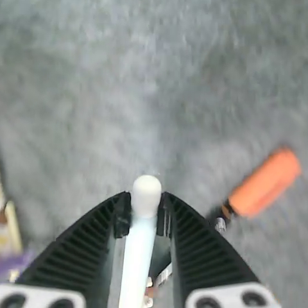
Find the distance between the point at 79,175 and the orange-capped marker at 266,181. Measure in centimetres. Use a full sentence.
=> The 3D distance between the point at 79,175 and the orange-capped marker at 266,181 comes to 10.2 centimetres.
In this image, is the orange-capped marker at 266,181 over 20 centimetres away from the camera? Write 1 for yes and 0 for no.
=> 0
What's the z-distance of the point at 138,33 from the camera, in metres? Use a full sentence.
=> Seen from the camera, the point at 138,33 lies at a depth of 0.138 metres.
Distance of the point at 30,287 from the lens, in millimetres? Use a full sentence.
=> In camera coordinates, the point at 30,287 has a depth of 76 millimetres.
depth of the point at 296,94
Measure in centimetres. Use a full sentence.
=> The camera is separated from the point at 296,94 by 14.4 centimetres.
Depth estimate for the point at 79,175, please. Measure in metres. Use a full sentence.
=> The point at 79,175 sits 0.164 metres from the camera.
